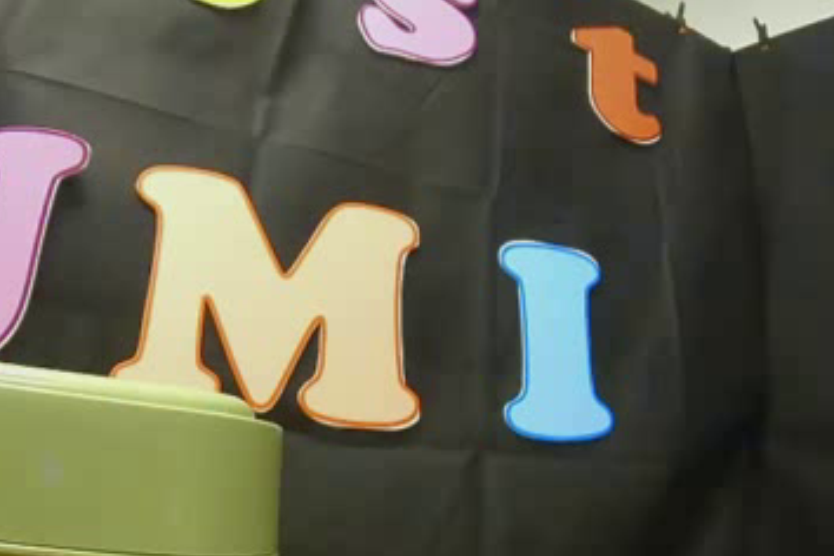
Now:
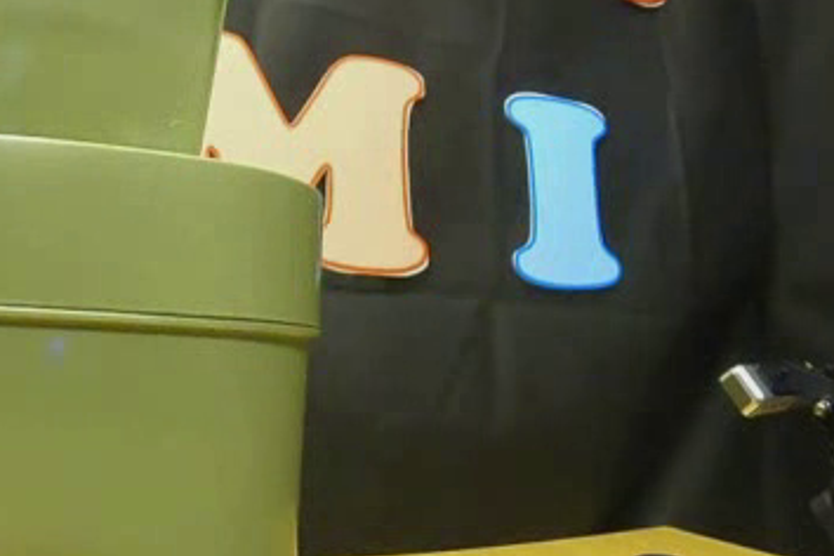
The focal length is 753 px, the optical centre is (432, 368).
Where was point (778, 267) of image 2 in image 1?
[771, 407]
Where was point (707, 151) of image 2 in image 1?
[701, 289]
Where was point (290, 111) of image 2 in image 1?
[286, 262]
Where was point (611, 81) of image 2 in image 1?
[605, 224]
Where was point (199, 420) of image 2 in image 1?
out of view
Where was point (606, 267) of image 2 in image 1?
[598, 418]
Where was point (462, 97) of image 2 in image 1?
[457, 245]
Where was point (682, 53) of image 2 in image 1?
[676, 190]
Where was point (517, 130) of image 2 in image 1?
[510, 280]
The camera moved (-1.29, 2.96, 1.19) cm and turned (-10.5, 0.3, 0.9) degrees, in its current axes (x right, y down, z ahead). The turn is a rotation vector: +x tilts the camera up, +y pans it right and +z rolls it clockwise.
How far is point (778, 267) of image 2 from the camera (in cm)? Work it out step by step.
Same point in image 1: (771, 407)
Lens distortion: too large to triangulate
Estimated depth ≈ 100.6 cm
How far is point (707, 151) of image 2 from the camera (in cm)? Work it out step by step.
Same point in image 1: (701, 289)
Lens distortion: too large to triangulate
Estimated depth ≈ 102.7 cm
